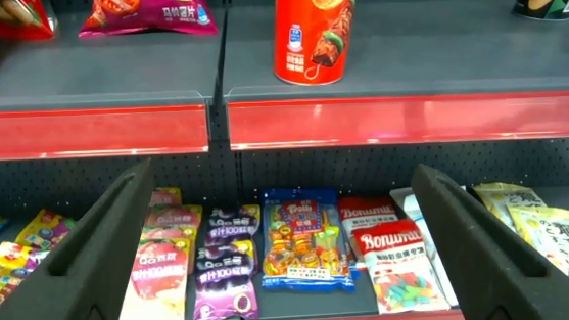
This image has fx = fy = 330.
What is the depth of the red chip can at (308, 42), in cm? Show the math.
Actual size: about 6.2 cm
Opposite edges: (275, 42), (348, 42)
Apparent size = 348 - 275 = 73 px
Depth = focal length * actual size / apparent size = 330 * 6.2 / 73 = 28.0 cm
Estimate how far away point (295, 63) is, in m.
0.28
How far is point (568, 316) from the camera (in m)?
0.07
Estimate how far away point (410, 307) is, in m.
0.57
